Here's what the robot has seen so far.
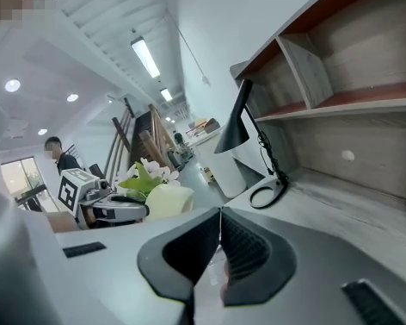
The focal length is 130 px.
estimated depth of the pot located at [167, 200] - 25 cm
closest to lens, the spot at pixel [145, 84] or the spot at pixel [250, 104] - The spot at pixel [250, 104]
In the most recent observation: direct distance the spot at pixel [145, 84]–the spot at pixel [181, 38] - 224 cm
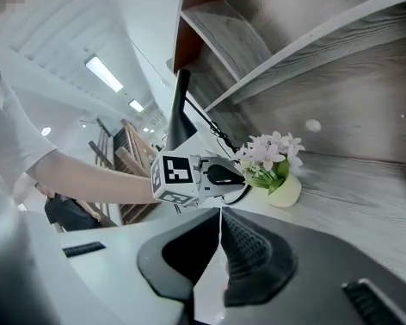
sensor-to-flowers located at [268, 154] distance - 28 cm
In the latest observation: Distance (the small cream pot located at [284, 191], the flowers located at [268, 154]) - 12 cm
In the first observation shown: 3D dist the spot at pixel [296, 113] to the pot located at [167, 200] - 39 cm
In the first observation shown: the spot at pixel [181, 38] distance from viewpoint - 131 cm
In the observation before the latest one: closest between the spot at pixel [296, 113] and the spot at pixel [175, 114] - The spot at pixel [296, 113]
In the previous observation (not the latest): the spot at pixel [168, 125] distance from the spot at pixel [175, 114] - 39 cm
